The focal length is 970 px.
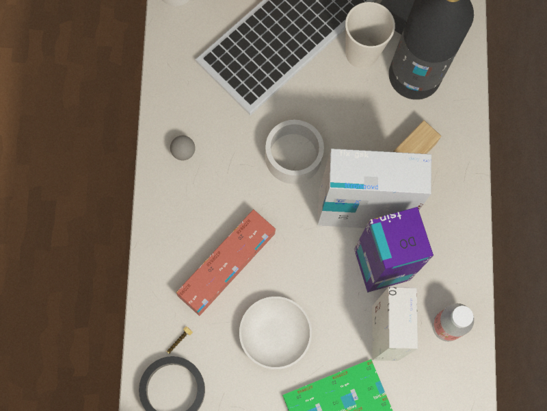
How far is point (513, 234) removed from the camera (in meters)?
1.817

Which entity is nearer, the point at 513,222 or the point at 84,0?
the point at 513,222

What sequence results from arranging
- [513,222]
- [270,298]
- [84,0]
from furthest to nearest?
[84,0], [513,222], [270,298]

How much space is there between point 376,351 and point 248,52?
524mm

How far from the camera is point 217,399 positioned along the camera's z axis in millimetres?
1462

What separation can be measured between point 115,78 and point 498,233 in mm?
1015

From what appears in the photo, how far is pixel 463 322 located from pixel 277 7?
1.973 ft

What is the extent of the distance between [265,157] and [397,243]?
308 millimetres

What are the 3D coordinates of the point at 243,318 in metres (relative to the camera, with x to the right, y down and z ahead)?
(-0.046, 0.169, 1.462)

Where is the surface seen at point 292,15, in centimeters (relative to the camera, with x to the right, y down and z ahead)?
(3.2, -31.3, 160.3)

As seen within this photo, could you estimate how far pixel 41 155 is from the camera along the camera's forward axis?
2319 millimetres

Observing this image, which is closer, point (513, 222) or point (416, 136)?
point (416, 136)

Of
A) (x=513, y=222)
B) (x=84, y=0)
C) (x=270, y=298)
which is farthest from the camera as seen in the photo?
(x=84, y=0)

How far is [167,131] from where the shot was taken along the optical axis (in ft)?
5.134

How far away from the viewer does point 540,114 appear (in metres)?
1.670

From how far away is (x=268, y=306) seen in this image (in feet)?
4.867

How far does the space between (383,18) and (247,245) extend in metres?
0.417

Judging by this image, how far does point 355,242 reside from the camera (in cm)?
152.8

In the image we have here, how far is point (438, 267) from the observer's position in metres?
1.522

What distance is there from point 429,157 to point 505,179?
0.601 m

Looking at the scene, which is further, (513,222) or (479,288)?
(513,222)

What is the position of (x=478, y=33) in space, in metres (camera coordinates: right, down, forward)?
(0.344, -0.287, 1.624)

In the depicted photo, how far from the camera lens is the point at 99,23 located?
7.900 ft
